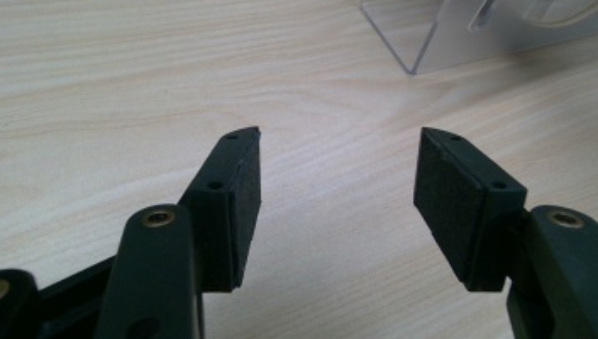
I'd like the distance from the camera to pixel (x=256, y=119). 0.175 metres
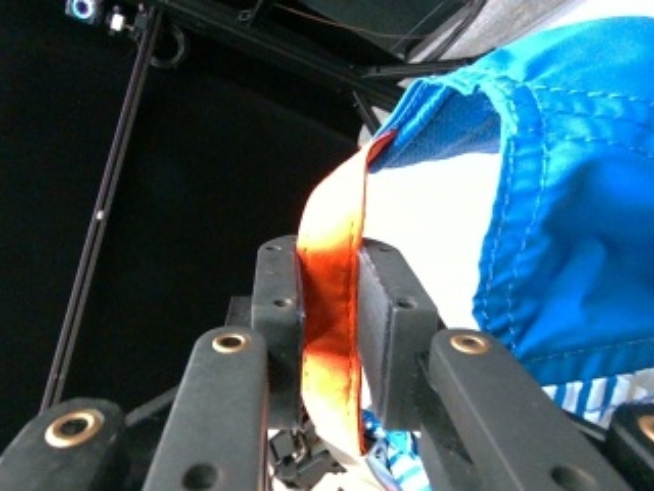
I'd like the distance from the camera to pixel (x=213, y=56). 1.607 metres
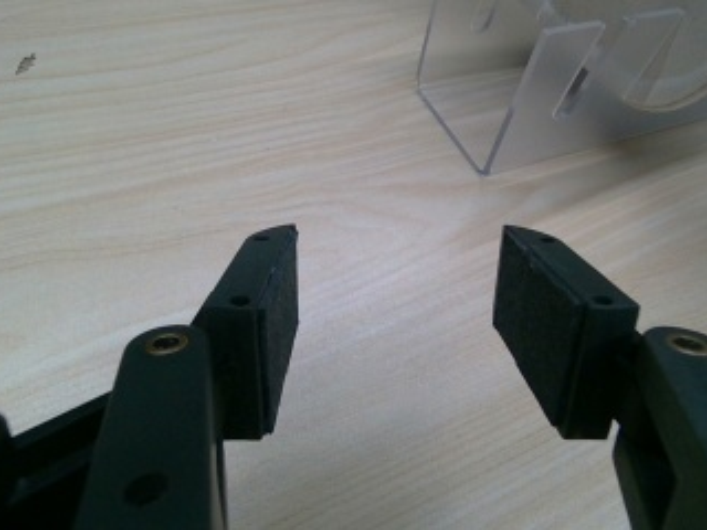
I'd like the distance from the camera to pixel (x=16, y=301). 0.159 metres
